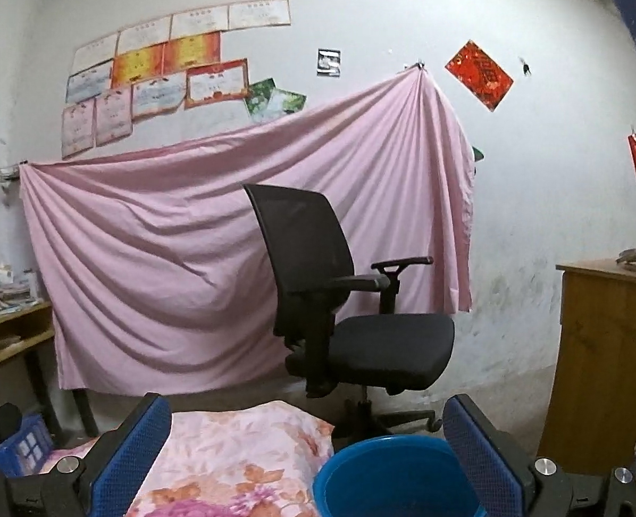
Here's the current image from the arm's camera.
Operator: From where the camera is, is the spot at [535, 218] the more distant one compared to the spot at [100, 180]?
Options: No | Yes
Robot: Yes
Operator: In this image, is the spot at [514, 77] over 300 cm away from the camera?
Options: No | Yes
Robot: No
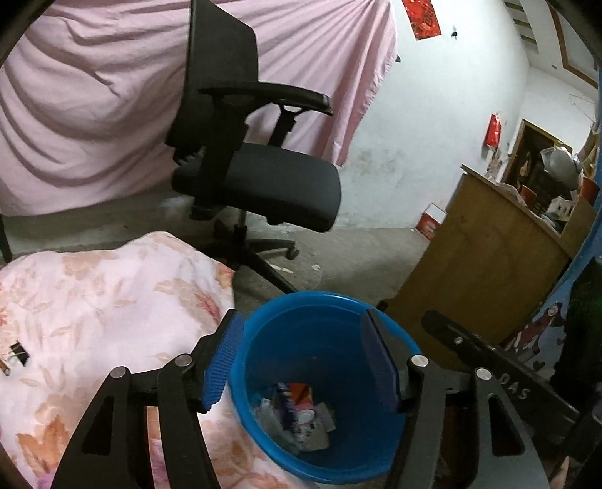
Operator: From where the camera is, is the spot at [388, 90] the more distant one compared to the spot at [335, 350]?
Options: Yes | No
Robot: Yes
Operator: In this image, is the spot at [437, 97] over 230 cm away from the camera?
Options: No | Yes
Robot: No
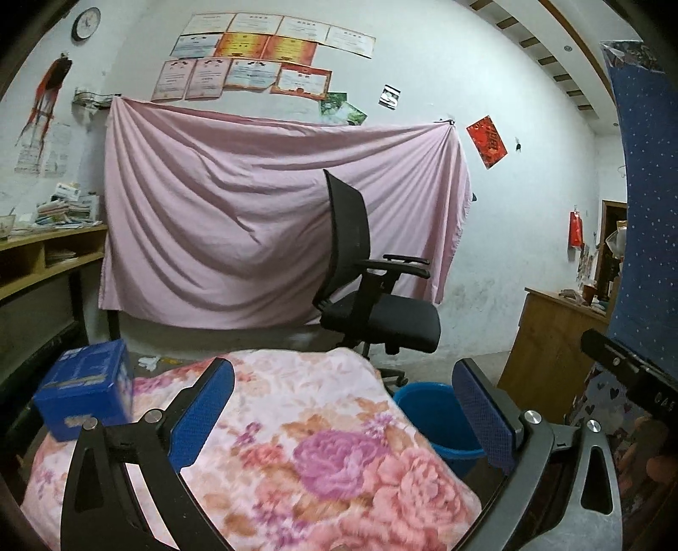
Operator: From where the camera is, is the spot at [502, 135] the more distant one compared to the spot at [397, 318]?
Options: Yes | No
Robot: Yes
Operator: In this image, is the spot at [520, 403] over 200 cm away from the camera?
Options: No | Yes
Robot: No
